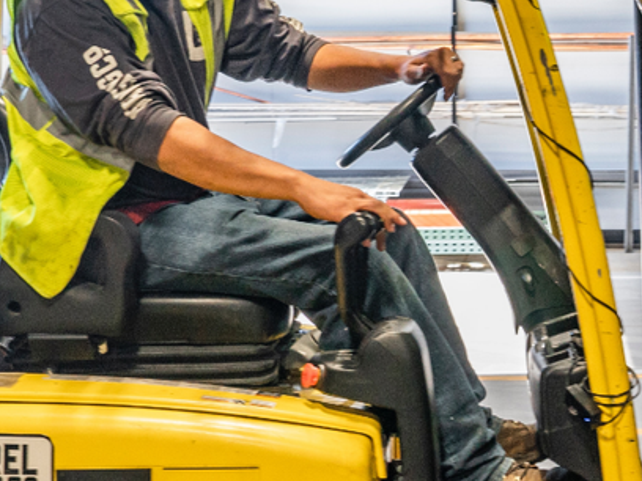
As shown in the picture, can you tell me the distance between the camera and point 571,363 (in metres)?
3.22

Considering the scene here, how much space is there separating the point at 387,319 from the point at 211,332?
1.20 ft

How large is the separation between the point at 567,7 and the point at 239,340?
9844mm

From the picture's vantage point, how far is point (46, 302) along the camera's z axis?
3.39 m

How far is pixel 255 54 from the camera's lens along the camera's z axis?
3897 mm

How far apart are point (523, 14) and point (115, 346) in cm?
113

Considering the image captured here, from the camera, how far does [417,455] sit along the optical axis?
318 centimetres

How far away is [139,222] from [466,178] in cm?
68

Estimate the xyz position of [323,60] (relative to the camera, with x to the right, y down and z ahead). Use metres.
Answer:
(0.01, -0.42, 3.87)

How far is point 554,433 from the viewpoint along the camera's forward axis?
3.25m

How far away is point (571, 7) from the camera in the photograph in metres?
12.8

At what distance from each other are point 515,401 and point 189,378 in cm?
452

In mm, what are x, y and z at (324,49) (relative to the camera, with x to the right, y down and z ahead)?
(14, -447, 3898)

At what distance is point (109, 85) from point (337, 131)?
999cm

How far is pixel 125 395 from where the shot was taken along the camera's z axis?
3229mm

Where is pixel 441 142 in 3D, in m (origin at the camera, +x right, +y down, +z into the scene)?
(0.24, -0.19, 3.25)

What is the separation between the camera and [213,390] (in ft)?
10.7

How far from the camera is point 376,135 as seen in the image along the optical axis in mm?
3302
